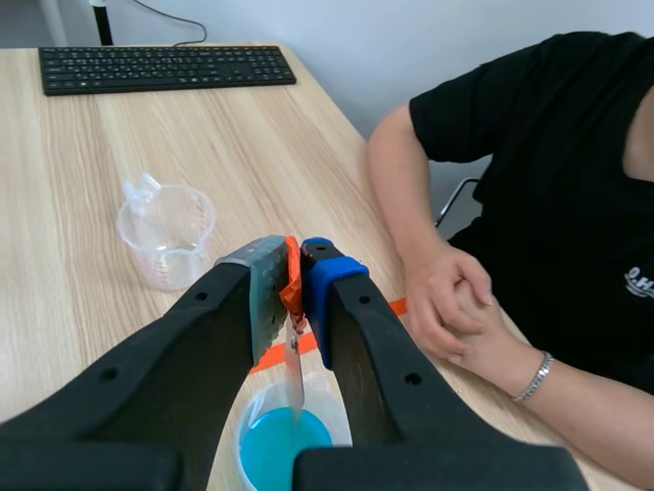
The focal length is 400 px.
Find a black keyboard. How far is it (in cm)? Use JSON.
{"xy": [72, 71], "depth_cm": 62.9}
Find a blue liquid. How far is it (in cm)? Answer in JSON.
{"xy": [276, 439], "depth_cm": 35.5}
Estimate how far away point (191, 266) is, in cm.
41.4
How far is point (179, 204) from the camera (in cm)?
44.3
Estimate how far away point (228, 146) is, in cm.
62.1
